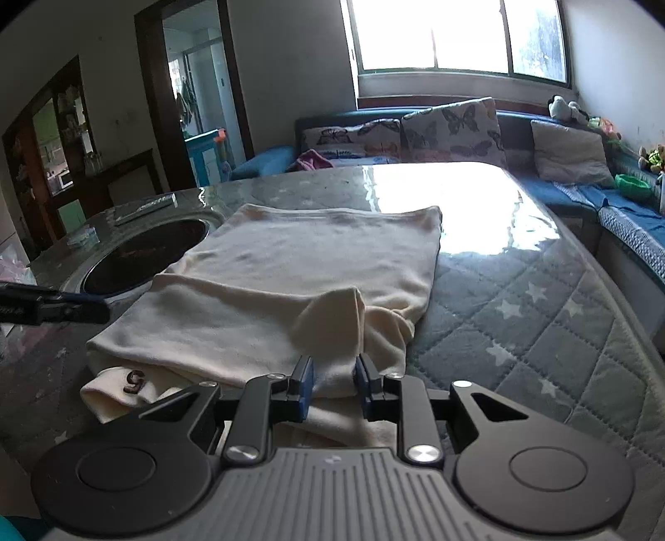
what is distance of the blue sofa at pixel (583, 190) to the camera
(Unit: metres) Answer in JSON. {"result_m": 1.2}
Tell me the distance between the camera and pixel (462, 111). (Unit: metres) Answer in JSON. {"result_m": 1.5}
The blue sofa at pixel (583, 190) and pixel (307, 107): distance, in metres? Answer in JSON. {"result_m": 1.8}
Give me the direct distance from pixel (449, 106) to pixel (127, 438). (Unit: metres) Answer in JSON. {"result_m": 2.0}
